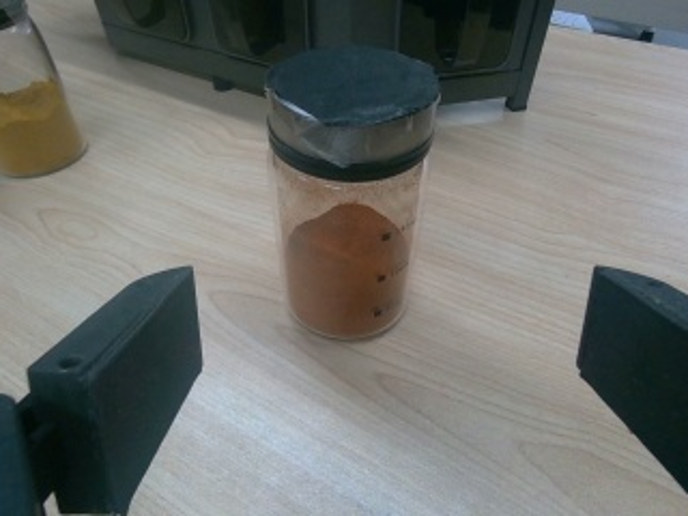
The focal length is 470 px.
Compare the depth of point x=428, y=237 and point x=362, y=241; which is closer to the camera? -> Point x=362, y=241.
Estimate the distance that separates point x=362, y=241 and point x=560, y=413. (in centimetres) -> 10.6 centimetres.
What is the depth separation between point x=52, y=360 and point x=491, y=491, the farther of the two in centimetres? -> 10.0 centimetres.
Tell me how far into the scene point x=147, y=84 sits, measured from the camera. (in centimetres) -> 39.9 centimetres.
